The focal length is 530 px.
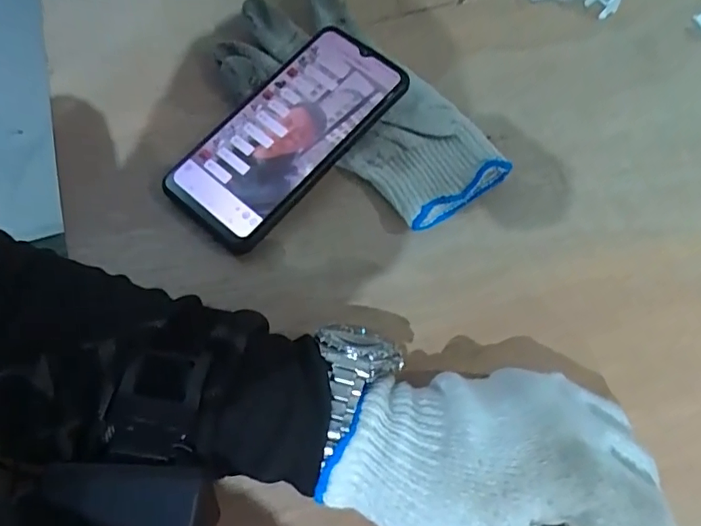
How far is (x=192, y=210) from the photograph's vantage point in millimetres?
325

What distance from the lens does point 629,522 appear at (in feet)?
0.66

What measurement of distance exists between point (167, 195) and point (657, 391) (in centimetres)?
30.6

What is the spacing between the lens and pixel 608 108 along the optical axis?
1.208 ft

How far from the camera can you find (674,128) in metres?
0.36

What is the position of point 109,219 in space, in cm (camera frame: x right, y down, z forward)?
(-15.3, -2.8, 33.6)

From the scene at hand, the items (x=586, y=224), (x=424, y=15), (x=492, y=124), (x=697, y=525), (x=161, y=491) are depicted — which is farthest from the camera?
(x=424, y=15)

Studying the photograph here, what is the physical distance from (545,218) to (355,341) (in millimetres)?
157

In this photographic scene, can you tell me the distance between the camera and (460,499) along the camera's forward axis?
20.2cm

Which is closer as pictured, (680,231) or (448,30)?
(680,231)

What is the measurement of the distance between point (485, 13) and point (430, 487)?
357 mm

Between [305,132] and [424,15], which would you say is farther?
[424,15]

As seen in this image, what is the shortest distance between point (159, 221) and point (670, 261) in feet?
1.03

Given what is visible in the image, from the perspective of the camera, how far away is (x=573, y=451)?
0.659 ft

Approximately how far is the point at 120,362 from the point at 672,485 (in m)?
0.28

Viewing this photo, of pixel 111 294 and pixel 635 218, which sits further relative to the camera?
pixel 635 218

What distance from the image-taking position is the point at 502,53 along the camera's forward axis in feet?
1.28

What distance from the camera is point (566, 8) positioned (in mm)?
409

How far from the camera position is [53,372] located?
0.738ft

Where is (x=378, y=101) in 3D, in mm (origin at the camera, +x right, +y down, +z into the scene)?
(18, -106, 349)

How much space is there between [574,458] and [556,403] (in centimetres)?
2.6

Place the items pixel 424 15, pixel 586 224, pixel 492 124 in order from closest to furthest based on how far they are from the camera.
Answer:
pixel 586 224 → pixel 492 124 → pixel 424 15

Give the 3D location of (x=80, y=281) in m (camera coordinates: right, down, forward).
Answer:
(-0.135, 0.009, 0.265)
